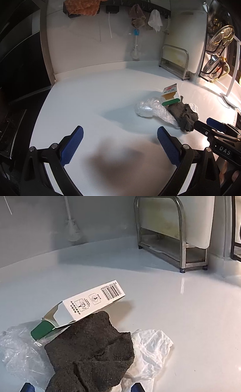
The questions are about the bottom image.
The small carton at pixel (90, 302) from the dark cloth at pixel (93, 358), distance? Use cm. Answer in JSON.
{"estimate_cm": 6.3}
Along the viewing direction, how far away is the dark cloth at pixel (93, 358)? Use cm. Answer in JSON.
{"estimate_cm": 16.7}
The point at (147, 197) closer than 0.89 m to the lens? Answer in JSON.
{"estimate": true}
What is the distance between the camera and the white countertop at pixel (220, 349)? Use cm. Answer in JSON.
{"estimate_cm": 20.6}
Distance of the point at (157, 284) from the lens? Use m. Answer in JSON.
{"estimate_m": 0.357}
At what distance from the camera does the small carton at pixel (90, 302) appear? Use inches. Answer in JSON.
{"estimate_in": 8.1}
